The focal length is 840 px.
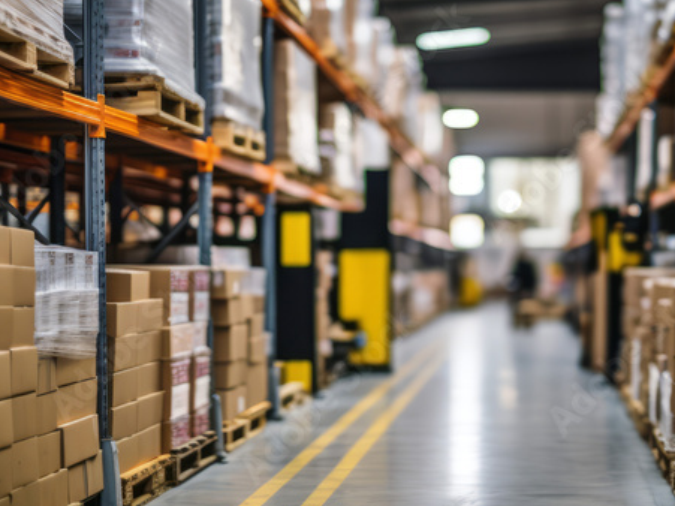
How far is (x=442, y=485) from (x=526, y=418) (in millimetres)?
2697

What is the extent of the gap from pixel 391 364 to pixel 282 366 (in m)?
2.88

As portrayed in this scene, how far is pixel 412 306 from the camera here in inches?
753

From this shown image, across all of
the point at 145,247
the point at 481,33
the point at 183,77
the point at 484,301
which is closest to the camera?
the point at 183,77

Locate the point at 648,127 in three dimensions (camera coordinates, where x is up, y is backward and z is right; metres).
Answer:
(1.68, -10.84, 4.18)

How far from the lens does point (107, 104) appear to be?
5.55 m

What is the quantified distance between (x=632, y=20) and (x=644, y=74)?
1.54 meters

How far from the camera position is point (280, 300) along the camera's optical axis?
9.85 metres

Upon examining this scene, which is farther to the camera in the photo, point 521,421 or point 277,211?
point 277,211

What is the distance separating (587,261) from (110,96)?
8.42 m

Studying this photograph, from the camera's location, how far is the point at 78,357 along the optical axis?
188 inches

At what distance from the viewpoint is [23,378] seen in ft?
13.9

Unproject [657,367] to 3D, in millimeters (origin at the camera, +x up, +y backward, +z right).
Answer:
(-913, -6406, 2527)

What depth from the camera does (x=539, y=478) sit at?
5782 mm

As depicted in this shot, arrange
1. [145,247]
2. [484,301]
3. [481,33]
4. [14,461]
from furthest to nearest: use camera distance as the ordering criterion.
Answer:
[484,301]
[481,33]
[145,247]
[14,461]

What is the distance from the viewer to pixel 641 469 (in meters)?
5.94

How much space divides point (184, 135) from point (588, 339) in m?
7.74

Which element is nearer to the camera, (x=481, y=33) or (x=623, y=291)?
(x=623, y=291)

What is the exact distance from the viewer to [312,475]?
606cm

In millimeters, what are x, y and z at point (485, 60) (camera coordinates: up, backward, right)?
(5426, -23300, 4170)

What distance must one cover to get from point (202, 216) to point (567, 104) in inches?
883

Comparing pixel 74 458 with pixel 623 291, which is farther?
pixel 623 291

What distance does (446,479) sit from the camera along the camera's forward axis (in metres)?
5.84
